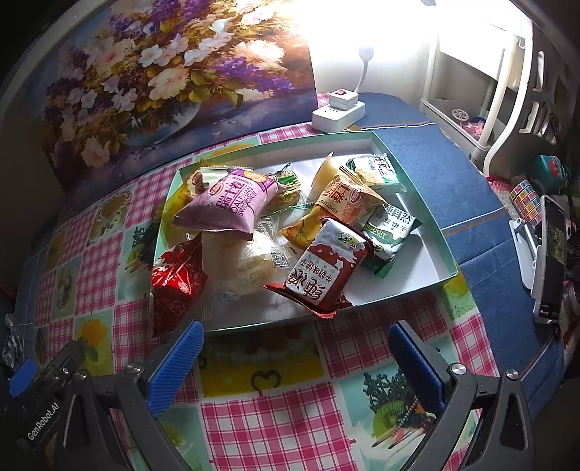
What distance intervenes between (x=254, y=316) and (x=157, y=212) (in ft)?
0.73

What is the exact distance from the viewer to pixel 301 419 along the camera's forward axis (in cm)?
14.9

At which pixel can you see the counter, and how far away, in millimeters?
(275, 428), 147 millimeters

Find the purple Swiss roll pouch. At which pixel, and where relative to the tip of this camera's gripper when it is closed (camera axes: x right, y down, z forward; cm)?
(227,203), offset (-5.0, -7.5, 2.8)

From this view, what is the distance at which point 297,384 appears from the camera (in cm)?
16.6

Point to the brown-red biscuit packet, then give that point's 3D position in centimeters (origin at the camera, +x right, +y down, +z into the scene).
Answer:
(327, 268), at (2.5, 1.0, 16.1)

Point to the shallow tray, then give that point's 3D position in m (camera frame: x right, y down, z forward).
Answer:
[427,268], at (0.137, 0.014, 0.199)

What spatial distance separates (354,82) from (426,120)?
19.2cm

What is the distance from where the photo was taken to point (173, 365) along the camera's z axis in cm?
7.3

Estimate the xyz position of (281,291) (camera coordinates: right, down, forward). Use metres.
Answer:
(-0.009, 0.028, 0.165)

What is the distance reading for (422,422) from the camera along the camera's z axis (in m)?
0.13

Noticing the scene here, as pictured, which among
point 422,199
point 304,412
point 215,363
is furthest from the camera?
point 422,199

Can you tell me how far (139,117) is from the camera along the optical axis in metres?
0.27

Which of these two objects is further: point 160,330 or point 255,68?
point 255,68

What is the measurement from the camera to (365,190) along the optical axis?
7.67 inches

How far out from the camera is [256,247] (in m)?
0.18

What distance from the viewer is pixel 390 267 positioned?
0.643ft

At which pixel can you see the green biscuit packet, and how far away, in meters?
(392,232), 0.193 meters

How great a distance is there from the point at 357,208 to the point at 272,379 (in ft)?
0.55

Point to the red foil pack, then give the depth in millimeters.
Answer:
[175, 279], 142 millimeters

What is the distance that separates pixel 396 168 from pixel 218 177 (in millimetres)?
213

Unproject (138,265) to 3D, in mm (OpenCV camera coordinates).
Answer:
(-205, 14, 242)

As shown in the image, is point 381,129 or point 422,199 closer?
point 422,199
